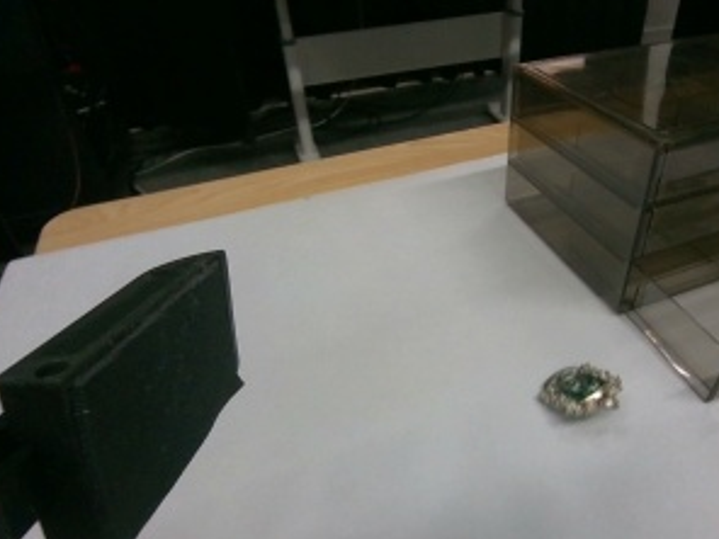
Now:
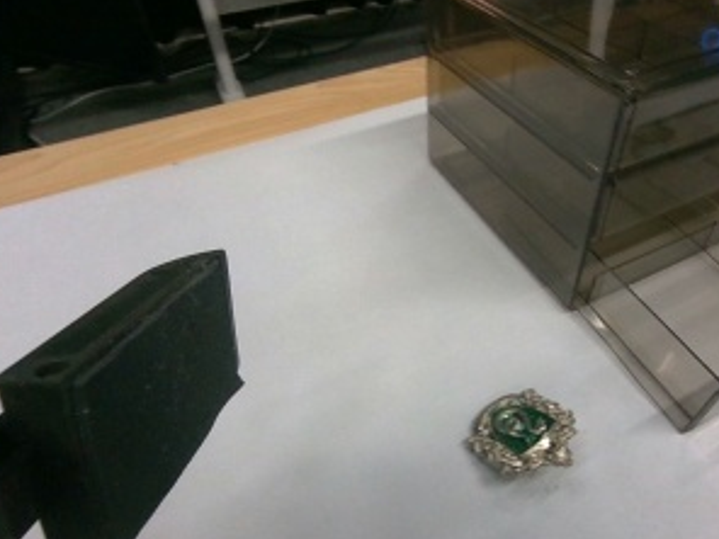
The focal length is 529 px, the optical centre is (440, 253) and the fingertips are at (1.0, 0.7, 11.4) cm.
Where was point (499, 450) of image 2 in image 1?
[563, 399]
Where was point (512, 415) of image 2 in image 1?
[573, 378]
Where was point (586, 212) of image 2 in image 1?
[631, 233]
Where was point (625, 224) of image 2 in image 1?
[663, 245]
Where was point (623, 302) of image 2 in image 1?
[661, 304]
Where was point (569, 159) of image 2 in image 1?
[620, 194]
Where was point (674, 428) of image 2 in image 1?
[699, 398]
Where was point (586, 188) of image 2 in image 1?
[632, 215]
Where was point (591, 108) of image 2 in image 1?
[635, 157]
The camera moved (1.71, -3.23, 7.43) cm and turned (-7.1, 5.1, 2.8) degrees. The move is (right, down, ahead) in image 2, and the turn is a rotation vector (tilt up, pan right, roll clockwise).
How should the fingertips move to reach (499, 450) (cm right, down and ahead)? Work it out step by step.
In image 1: (563, 399)
Lens distortion: small
With the camera's turn undone = (563, 399) rotated by (7.1, -5.1, -2.8) degrees = (517, 324)
Shift in y = 324 − 450 = -126 px
Pixels from centre = 324 − 253 = 71 px
Depth = (focal length × move down − pixels from centre × move ahead) ÷ shift = (529 × (-3.23) − 71 × 7.43) ÷ (-126) = (-1708.67 − 527.53) ÷ (-126) = -2236.2 ÷ (-126) = 17.7 cm
Right of the camera = (x − centre x) × depth ÷ focal length = (499 − 440) × 17.7 ÷ 529 = 2.0 cm
Down from the camera = (y − centre y) × depth ÷ focal length = (450 − 253) × 17.7 ÷ 529 = 6.6 cm
From the fingertips = (right, down, depth) − fingertips = (2.0, 6.6, 17.7) − (1.0, 0.7, 11.4) = (1.0, 5.9, 6.3) cm
Would the fingertips close on that exact spot? no
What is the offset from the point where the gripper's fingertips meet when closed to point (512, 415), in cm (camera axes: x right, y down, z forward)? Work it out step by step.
In image 1: (573, 378)
Lens distortion: small
With the camera's turn undone = (573, 378) rotated by (7.1, -5.1, -2.8) degrees = (526, 304)
Shift in y = 304 − 415 = -111 px
Pixels from centre = 304 − 253 = 51 px
Depth = (focal length × move down − pixels from centre × move ahead) ÷ shift = (529 × (-3.23) − 51 × 7.43) ÷ (-111) = (-1708.67 − 378.93) ÷ (-111) = -2087.6 ÷ (-111) = 18.8 cm
Right of the camera = (x − centre x) × depth ÷ focal length = (512 − 440) × 18.8 ÷ 529 = 2.6 cm
Down from the camera = (y − centre y) × depth ÷ focal length = (415 − 253) × 18.8 ÷ 529 = 5.8 cm
From the fingertips = (right, down, depth) − fingertips = (2.6, 5.8, 18.8) − (1.0, 0.7, 11.4) = (1.6, 5.1, 7.4) cm
Would the fingertips close on that exact spot? no
